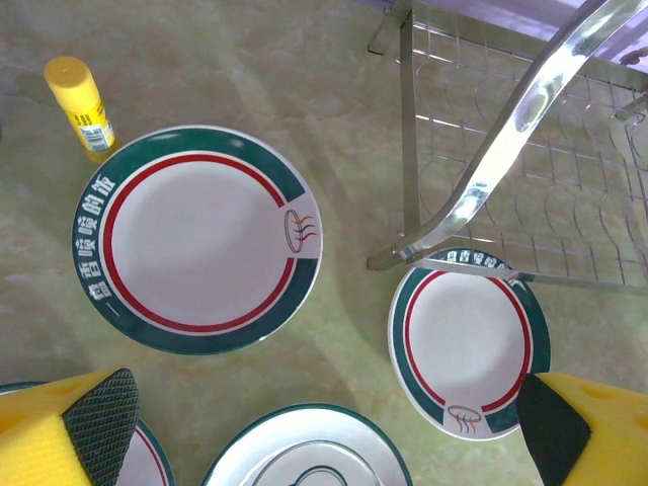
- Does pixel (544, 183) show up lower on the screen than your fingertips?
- No.
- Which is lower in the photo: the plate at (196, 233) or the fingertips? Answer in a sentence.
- The fingertips are lower in the photo.
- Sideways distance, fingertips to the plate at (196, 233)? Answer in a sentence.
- Compared with the fingertips, the plate at (196, 233) sits off to the side by 11.7 cm to the left.
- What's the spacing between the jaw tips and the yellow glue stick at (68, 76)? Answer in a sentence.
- Measured from the fingertips, the yellow glue stick at (68, 76) is 26.7 cm away.
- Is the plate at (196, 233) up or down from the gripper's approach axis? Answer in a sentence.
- In the end effector's frame, the vertical direction toward the plate at (196, 233) is down.
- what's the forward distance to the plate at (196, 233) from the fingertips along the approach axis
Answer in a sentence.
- Ignoring sideways offset, the plate at (196, 233) is ahead of the fingertips along the tool axis by 23.6 cm.
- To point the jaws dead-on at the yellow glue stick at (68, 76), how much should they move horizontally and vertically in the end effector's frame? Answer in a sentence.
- The alignment correction needed for the yellow glue stick at (68, 76) in the gripper frame is 17.0 cm to the left and 4.2 cm up.
